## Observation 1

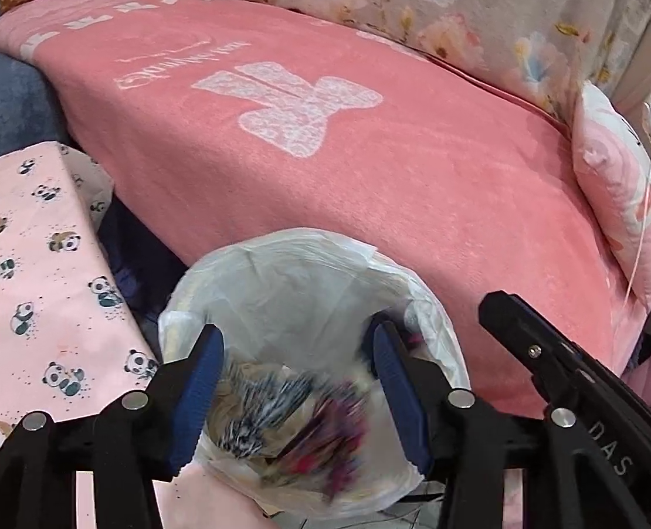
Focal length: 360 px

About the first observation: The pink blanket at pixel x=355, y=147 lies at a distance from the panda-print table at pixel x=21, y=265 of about 16.0 inches.
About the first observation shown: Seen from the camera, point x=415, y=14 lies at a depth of 29.0 inches.
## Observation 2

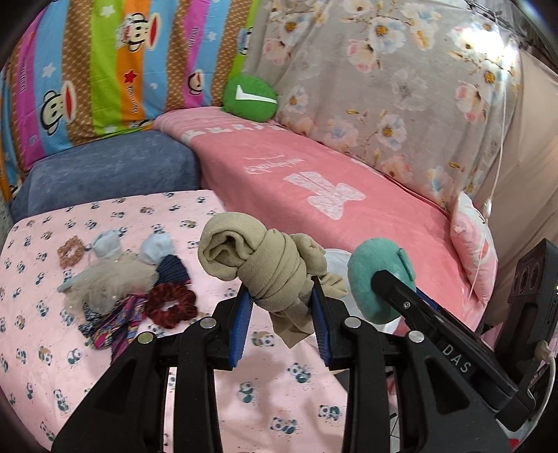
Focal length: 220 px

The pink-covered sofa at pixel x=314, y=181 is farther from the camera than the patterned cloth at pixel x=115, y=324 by 19.0 inches.
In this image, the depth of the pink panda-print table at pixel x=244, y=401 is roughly 8.4 inches.
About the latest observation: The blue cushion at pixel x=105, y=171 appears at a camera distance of 20.8 inches.
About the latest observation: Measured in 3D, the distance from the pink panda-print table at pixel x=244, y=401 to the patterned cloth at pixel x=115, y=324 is 8.3 inches.
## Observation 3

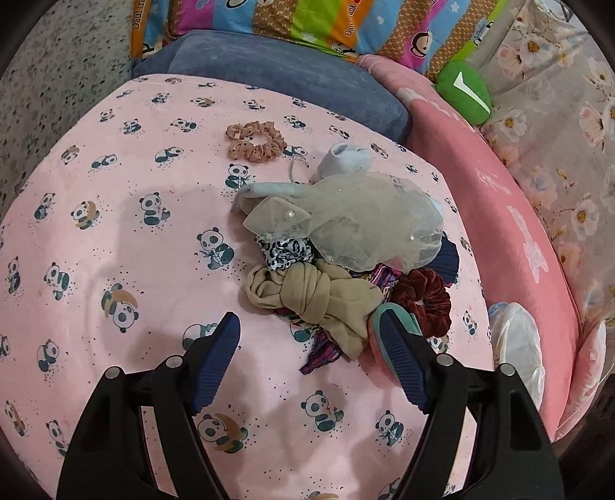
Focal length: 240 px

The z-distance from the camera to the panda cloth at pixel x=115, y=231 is 6.0 inches.
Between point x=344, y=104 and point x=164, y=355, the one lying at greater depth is point x=344, y=104.
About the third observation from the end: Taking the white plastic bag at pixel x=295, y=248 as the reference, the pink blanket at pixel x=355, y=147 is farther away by 3.3 inches.
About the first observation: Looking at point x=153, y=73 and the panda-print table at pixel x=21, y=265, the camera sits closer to the panda-print table at pixel x=21, y=265.
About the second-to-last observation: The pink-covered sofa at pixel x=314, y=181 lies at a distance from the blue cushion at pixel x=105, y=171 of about 28.5 inches.
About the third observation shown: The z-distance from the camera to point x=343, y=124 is 14.3 inches.
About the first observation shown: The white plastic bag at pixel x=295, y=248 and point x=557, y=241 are 14.7 inches apart.
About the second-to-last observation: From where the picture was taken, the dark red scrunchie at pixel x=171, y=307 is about 11.3 inches away.
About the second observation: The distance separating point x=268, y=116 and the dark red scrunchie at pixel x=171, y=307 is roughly 49.5 inches.
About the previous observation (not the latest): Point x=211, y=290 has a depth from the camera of 13.5 inches.
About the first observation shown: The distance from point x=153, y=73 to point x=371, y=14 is 25.4 inches.
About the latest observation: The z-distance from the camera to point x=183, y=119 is 9.5 inches.
